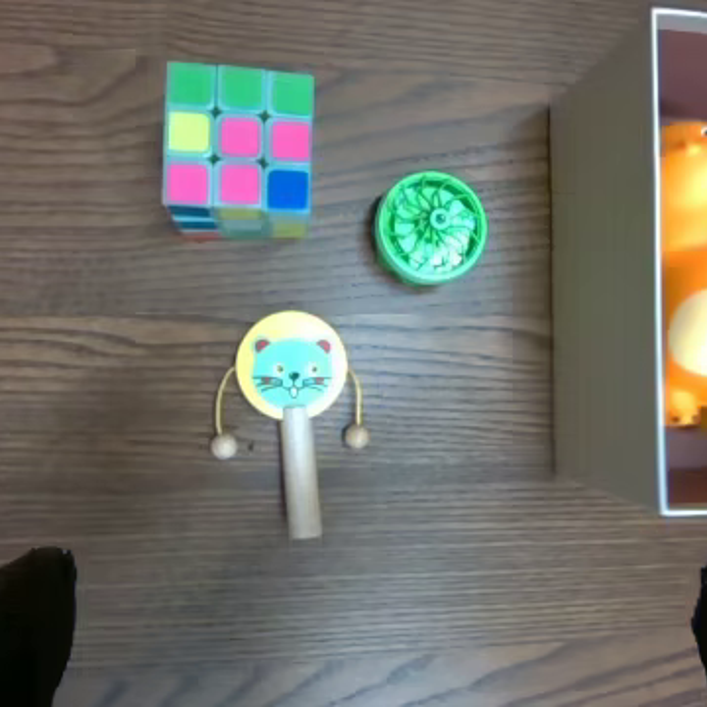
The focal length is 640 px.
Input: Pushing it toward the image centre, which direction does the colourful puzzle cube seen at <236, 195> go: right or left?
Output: right
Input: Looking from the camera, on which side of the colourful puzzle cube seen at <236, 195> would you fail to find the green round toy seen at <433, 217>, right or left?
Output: left
